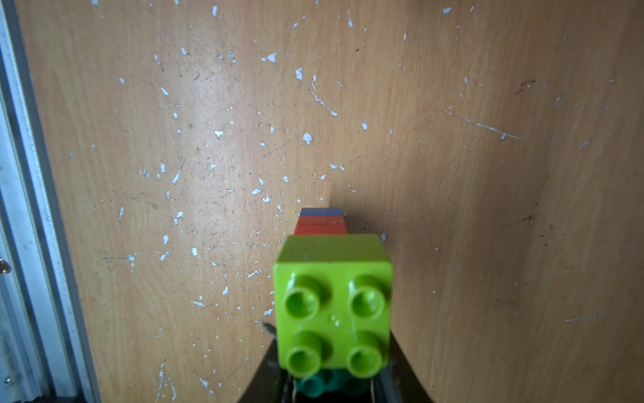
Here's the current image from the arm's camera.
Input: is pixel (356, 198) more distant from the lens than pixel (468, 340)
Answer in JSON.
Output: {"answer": false}
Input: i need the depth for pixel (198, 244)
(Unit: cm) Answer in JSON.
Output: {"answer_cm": 22.5}
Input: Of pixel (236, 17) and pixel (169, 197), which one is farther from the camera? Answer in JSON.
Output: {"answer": "pixel (169, 197)"}
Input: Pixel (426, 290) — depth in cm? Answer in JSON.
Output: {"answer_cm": 23.8}
